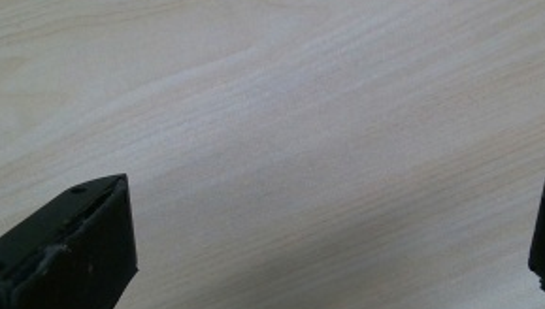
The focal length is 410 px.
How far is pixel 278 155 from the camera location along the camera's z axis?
14.7cm

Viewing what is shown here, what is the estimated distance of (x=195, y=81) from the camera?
15.7 cm

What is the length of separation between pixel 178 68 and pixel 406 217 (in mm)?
100

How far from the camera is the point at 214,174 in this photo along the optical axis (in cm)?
14.7

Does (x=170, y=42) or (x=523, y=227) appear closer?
(x=523, y=227)

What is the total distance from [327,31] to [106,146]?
0.306 ft

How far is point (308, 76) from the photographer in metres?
0.155

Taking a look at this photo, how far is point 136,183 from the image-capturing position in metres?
0.148

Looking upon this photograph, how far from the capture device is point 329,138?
0.485 ft

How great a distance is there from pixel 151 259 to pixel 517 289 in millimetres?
124

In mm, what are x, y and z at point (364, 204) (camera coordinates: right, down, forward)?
(32, 17, 141)

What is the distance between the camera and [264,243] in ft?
0.458

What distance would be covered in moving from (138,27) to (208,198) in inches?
2.92

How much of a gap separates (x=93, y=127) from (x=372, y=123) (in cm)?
10.3

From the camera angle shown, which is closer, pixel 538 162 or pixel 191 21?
pixel 538 162

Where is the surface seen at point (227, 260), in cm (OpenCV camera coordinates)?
(-1.5, 3.6, 13.9)

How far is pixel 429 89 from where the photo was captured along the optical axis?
0.150m

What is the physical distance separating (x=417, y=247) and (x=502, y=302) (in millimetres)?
33

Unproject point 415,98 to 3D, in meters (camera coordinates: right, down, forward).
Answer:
(0.053, -0.021, 0.150)

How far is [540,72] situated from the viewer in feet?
0.491

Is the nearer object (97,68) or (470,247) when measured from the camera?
(470,247)
